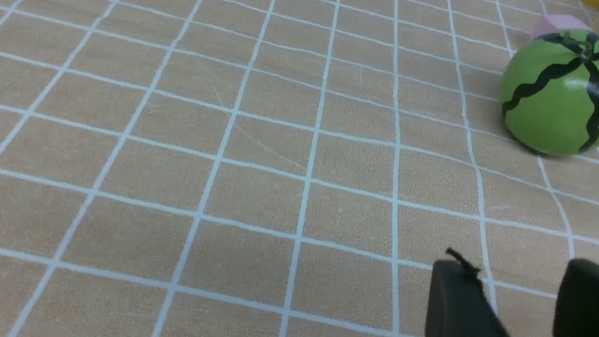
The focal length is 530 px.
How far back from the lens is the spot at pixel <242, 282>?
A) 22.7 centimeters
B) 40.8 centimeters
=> A
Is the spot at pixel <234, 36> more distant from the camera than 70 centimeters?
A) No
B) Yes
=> A
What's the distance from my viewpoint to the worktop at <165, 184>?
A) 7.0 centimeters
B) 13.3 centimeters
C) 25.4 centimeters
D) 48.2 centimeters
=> C
